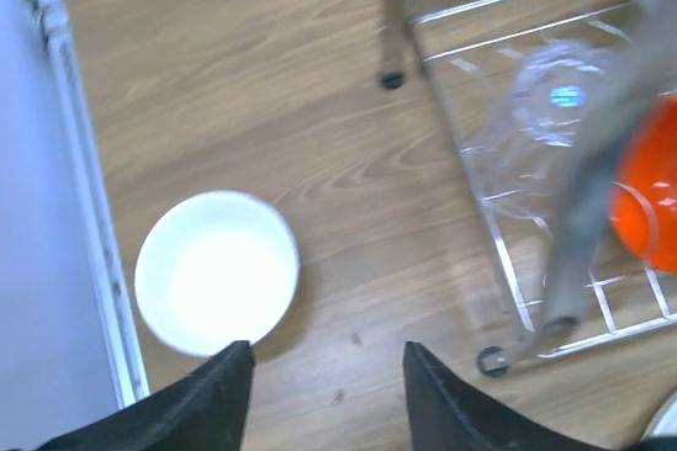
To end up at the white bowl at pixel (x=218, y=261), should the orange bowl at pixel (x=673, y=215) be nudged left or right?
Left
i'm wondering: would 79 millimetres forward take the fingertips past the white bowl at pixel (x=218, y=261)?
Nope
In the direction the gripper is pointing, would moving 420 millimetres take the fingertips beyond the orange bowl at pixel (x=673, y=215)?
Yep
